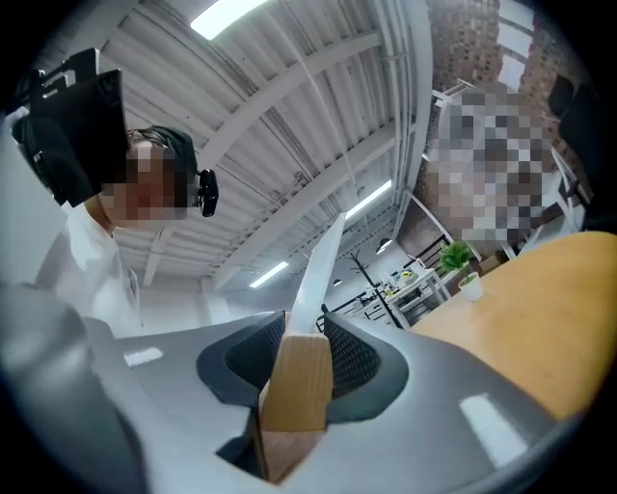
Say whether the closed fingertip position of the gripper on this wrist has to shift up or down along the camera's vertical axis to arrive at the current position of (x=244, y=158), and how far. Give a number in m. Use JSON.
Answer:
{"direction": "up", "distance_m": 1.407}

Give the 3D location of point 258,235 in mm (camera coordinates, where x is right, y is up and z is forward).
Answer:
(-1137, 167, 3392)

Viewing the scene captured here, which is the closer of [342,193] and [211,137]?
[211,137]

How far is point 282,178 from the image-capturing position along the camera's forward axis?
107.03 inches

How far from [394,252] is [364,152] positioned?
15.865 feet

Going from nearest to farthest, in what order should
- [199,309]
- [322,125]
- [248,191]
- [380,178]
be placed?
[322,125]
[248,191]
[199,309]
[380,178]

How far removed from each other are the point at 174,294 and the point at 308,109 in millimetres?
5091

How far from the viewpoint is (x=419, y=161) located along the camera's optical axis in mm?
2917

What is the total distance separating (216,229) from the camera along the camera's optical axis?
288.6 centimetres

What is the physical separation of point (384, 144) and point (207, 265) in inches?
206.84

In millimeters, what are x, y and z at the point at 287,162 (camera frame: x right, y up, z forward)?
(-339, 1472, 2462)

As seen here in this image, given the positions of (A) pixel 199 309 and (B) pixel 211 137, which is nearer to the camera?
(B) pixel 211 137

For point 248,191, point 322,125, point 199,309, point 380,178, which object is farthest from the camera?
point 380,178

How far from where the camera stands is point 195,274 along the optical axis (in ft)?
12.03

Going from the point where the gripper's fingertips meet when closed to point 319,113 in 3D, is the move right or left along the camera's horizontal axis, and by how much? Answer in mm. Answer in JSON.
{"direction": "right", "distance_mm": 223}

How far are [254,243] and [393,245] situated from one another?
18.867 feet

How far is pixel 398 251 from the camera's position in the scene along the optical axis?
19.016 feet

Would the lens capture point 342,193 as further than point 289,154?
Yes

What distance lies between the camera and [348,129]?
232.9 centimetres

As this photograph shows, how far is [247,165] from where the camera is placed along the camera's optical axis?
2171mm

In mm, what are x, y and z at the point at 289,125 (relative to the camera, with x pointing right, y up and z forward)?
(-260, 1833, 1917)

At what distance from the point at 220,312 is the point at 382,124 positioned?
6374 mm

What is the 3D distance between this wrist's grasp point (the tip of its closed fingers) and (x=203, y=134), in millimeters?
2439

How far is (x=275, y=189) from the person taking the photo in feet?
9.28

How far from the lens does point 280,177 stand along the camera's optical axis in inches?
104.38

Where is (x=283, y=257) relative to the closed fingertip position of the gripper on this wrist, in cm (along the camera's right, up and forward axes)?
(-82.8, -47.8, 525.2)

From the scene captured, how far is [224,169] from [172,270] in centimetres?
315.9
